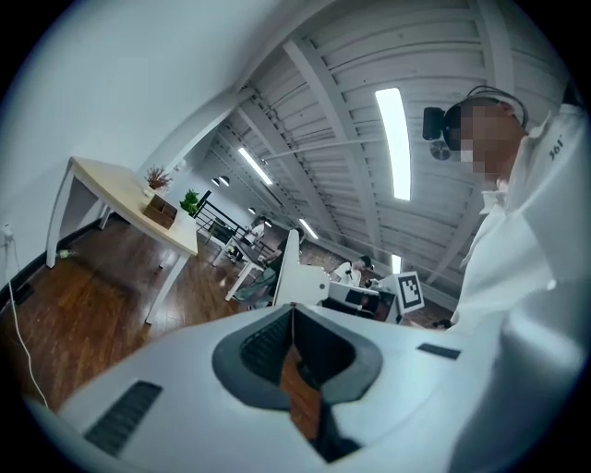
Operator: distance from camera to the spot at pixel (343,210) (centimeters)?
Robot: 356.5 centimeters
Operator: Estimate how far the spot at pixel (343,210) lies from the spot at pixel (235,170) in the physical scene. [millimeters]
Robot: 3992 millimeters
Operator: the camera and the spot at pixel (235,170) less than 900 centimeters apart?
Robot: yes
